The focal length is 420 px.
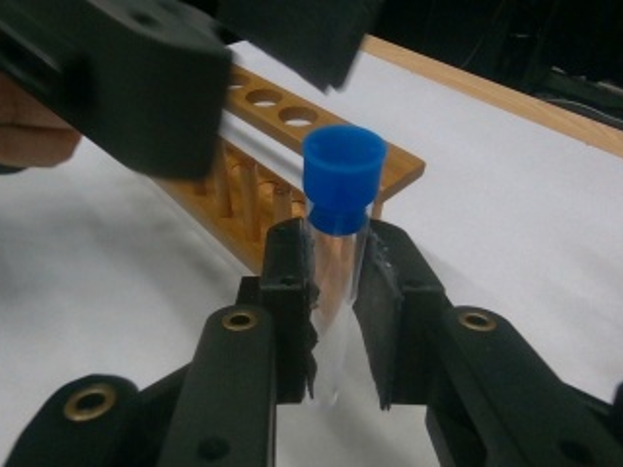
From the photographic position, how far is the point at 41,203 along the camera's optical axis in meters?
0.30

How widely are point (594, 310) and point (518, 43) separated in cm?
153.0

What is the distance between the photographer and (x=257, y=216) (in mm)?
255

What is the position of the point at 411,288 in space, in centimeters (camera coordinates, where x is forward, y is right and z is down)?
(7.4, 1.7, 1.0)

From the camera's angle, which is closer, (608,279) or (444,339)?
(444,339)

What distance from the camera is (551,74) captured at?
195.5 centimetres

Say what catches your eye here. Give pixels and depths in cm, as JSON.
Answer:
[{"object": "blue cap", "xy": [343, 176], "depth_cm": 6.4}]

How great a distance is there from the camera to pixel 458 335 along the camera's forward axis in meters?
0.07

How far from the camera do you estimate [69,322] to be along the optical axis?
234 millimetres

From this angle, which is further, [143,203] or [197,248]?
[143,203]

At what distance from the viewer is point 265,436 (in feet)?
0.16

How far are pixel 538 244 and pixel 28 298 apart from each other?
332mm

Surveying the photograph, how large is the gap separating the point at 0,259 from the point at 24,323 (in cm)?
6.2

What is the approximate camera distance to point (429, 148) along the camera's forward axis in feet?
1.25

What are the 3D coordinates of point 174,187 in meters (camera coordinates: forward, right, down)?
(0.303, -0.100, -0.033)

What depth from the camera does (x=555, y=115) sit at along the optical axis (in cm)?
47.6

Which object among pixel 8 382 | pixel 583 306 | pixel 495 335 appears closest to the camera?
pixel 495 335

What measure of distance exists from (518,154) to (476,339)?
361 mm
